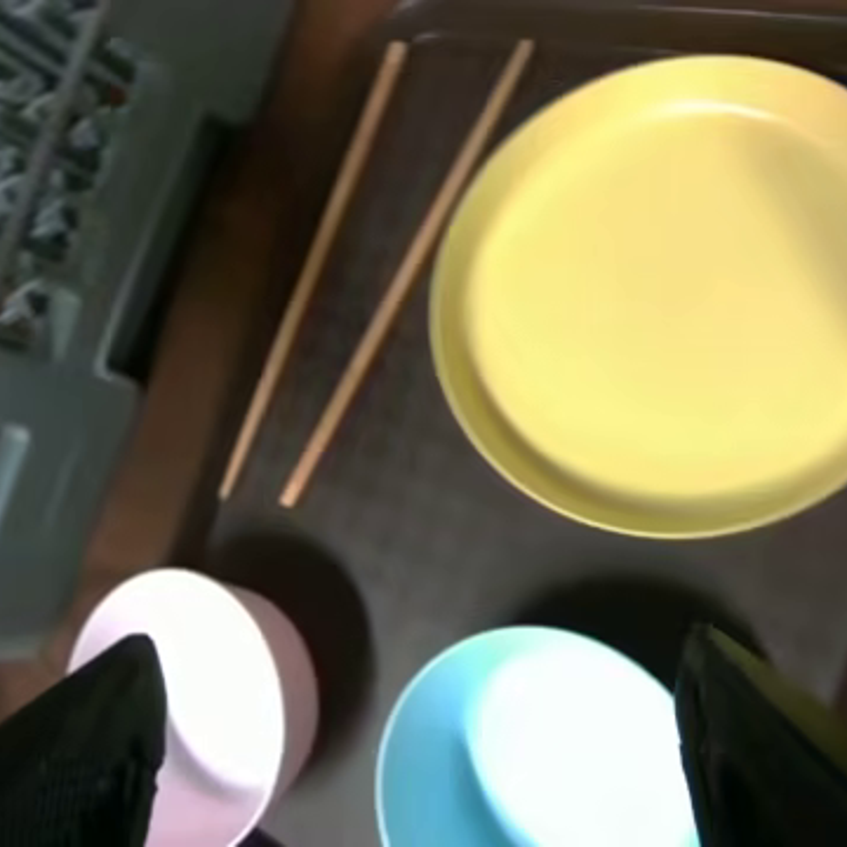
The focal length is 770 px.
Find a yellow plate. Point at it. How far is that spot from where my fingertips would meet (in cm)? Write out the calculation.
Where the fingertips would meet: pixel (403, 700), depth ≈ 9.5 cm
Yellow plate: pixel (697, 278), depth ≈ 29.8 cm
Ahead = object depth - fingertip depth = 29.8 - 9.5 = 20.3 cm
Right of the fingertips ≈ 11.5 cm
Down from the fingertips ≈ -9.0 cm
Straight-line distance = sqrt(ahead^2 + right^2 + down^2) = sqrt(20.3^2 + 11.5^2 + (-9.0)^2) = 25.0 cm
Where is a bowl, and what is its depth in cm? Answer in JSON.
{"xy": [231, 650], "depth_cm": 35.6}
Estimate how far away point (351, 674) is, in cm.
33.8
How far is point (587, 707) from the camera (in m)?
0.291
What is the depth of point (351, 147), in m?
0.379
